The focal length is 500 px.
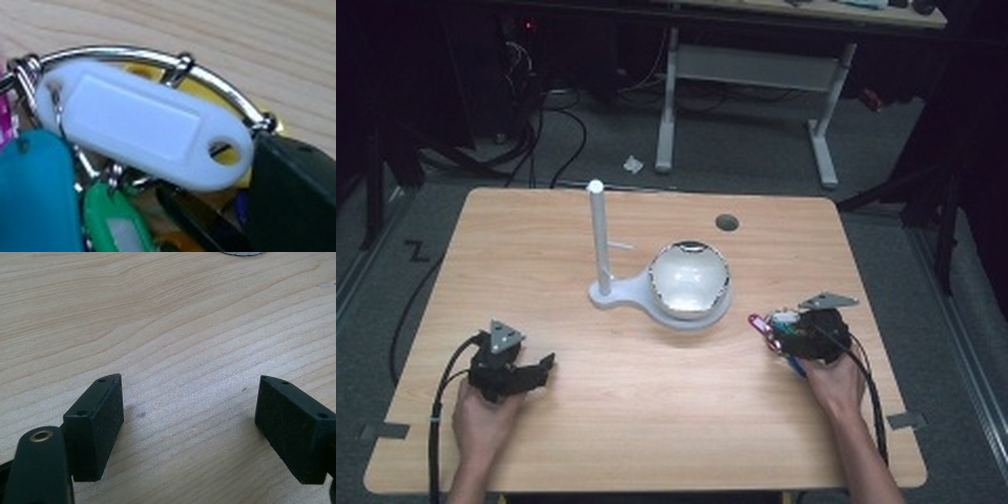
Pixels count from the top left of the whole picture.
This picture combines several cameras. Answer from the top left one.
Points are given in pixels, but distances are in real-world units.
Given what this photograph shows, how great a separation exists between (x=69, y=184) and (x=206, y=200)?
0.027 m

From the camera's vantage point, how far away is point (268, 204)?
89mm

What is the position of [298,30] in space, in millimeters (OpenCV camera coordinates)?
(37, -28, 157)

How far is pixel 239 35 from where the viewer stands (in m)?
0.151

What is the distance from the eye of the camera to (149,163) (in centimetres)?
10.3

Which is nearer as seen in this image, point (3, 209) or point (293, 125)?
point (3, 209)

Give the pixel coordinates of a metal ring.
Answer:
[117, 51]

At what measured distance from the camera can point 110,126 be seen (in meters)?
0.104

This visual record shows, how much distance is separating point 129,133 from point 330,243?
0.045 meters

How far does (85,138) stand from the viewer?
10.4cm

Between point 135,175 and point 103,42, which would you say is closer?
point 135,175

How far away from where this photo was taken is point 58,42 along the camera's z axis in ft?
0.447

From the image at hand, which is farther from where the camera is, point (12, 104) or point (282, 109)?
point (282, 109)

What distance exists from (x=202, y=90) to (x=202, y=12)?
2.9 centimetres

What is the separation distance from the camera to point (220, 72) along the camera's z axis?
143 millimetres

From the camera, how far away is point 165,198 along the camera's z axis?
0.098 m

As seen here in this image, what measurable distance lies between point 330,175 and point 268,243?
0.053 ft

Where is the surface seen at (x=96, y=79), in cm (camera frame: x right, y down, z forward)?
(-1.5, -1.0, 10.3)
